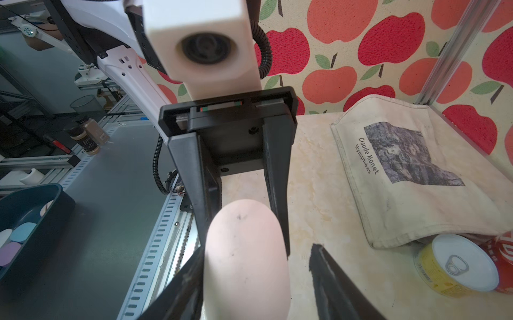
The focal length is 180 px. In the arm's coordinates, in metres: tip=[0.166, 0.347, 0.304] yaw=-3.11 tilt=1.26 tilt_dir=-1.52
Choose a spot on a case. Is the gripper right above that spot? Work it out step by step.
Case: at (245, 257)
Where the gripper would land: (259, 256)
Gap right in the image ≈ -0.004 m
Gap up in the image ≈ -0.005 m
Image right, in the arm's axes = (cos(yaw), sin(yaw)) = (cos(-3.11), sin(-3.11)) = (-1.000, -0.032)
Image up, in the arm's axes = (-sin(yaw), cos(yaw)) = (0.032, -1.000)
Move = gap right × image right + gap up × image up = -0.004 × (-1.000, -0.032) + (-0.005) × (0.032, -1.000) = (0.004, 0.005) m
Target = tip + move = (0.166, 0.347) + (0.004, 0.005) = (0.170, 0.352) m
Length of the move = √(0.004² + 0.005²) = 0.006 m
Lined up (within 0.02 m)? 0.006 < 0.02, so yes
